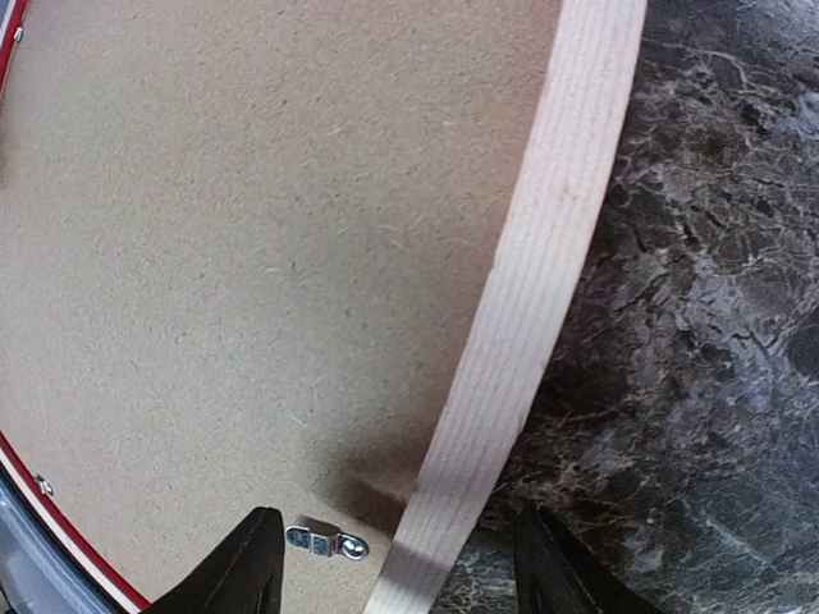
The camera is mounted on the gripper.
(1) How far are the fingers' ends from the small metal clip at (323, 540)?
1. 5.9 centimetres
2. 2.8 centimetres
Solution: 2. 2.8 centimetres
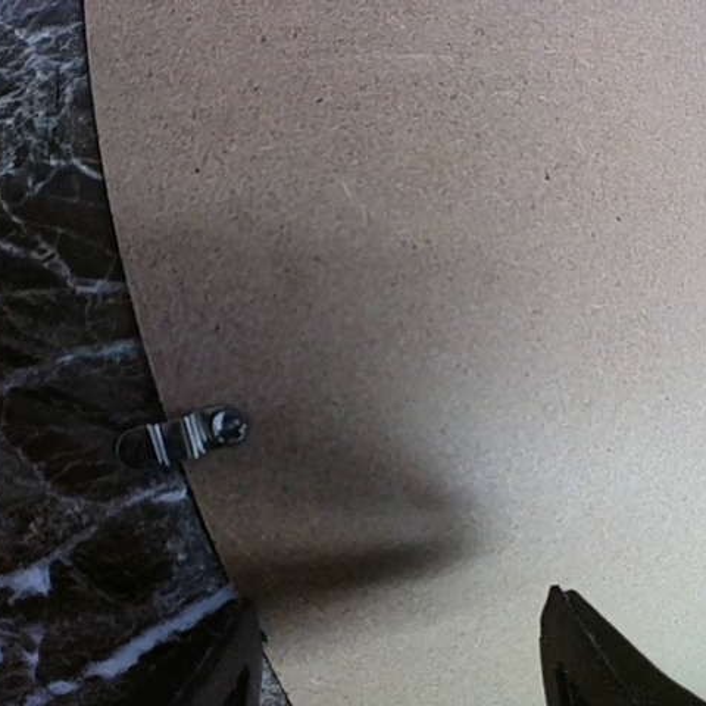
(2) How far are the fingers' ends from the small metal turn clip at (186, 437)?
1. 5.6 centimetres
2. 3.0 centimetres
Solution: 1. 5.6 centimetres
